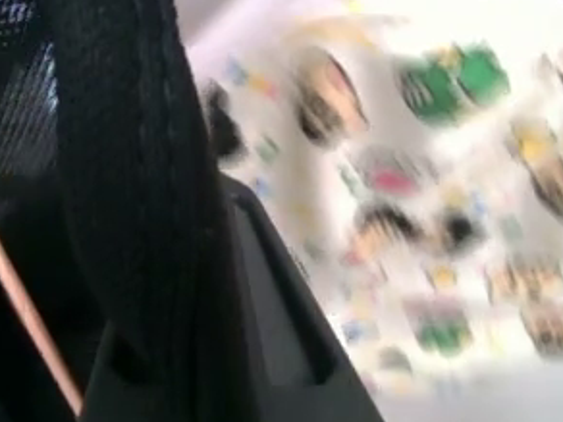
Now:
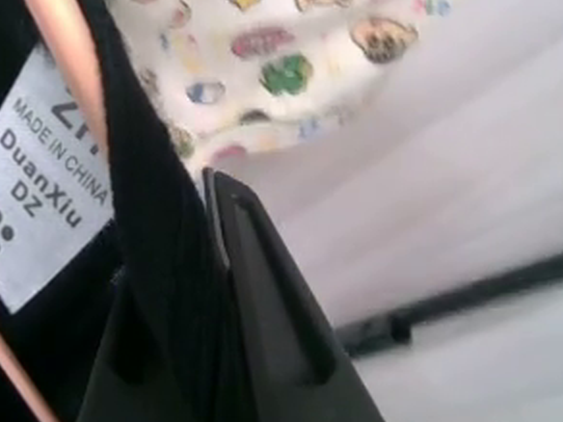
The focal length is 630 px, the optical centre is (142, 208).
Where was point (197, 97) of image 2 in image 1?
[352, 336]
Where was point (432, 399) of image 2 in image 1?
out of view
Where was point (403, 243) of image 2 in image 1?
out of view
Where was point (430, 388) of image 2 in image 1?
out of view
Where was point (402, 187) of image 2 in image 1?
out of view
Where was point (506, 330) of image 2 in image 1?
out of view
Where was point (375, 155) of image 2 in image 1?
out of view
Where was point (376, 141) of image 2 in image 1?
out of view
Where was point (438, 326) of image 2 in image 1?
out of view
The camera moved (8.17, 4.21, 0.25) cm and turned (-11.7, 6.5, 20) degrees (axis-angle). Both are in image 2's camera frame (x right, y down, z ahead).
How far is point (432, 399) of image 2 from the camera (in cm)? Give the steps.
In image 1: out of view, so can't triangulate
Depth ≈ 103.3 cm
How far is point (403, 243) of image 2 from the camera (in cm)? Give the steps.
In image 1: out of view, so can't triangulate
Depth ≈ 91.2 cm
